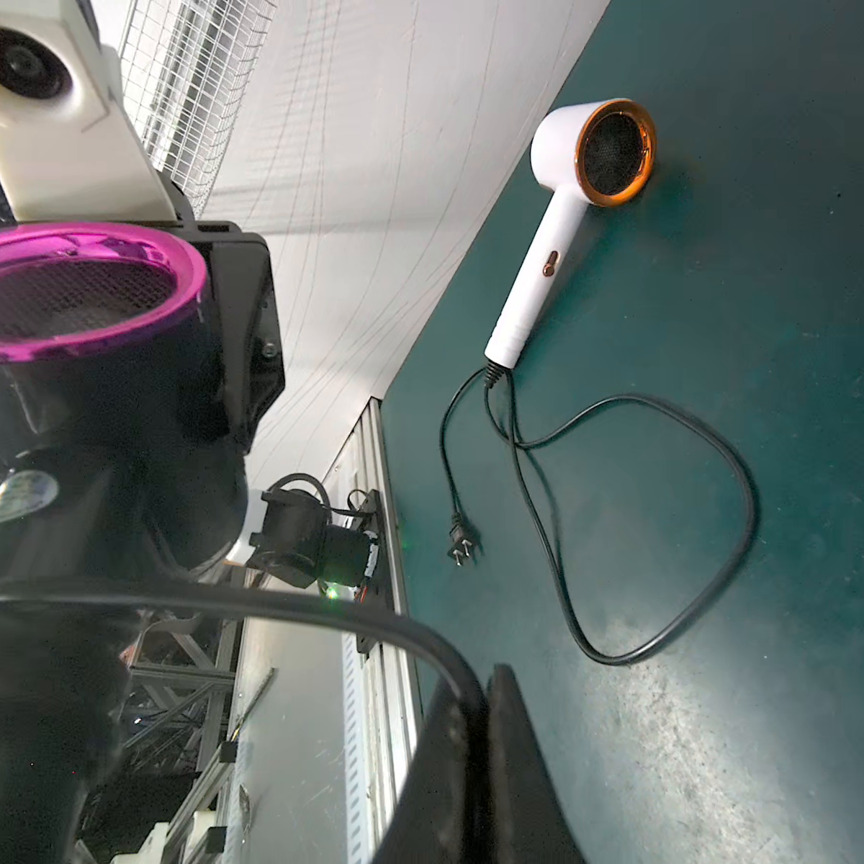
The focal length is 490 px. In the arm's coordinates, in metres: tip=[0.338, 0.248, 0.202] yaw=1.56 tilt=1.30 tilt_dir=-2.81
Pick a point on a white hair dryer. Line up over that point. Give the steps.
White hair dryer: pixel (599, 150)
Spot straight below the gripper: (855, 771)
Error right in the image ≈ 0.001 m
Error up in the image ≈ 0.420 m
Image right, in the arm's axes = (cos(yaw), sin(yaw)) = (cos(1.56), sin(1.56)) = (0.011, 1.000)
Image up, in the arm's axes = (-sin(yaw), cos(yaw)) = (-1.000, 0.011)
Move = error right · image right + error up · image up = 0.001 · (0.011, 1.000) + 0.420 · (-1.000, 0.011) = (-0.420, 0.006) m
New position = tip + move = (0.338, 0.248) + (-0.420, 0.006) = (-0.082, 0.254) m
Distance to move = √((-0.420)² + 0.006²) = 0.420 m
Already lined up (within 0.02 m)? 0.420 ≥ 0.02, so no
